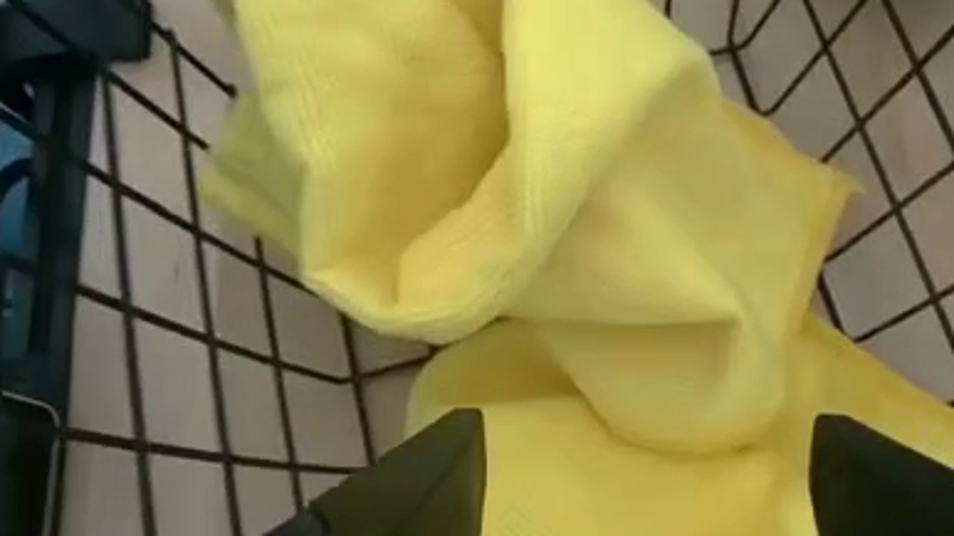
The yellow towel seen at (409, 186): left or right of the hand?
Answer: Left.
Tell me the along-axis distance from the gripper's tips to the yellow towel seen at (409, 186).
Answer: 7.9 cm.
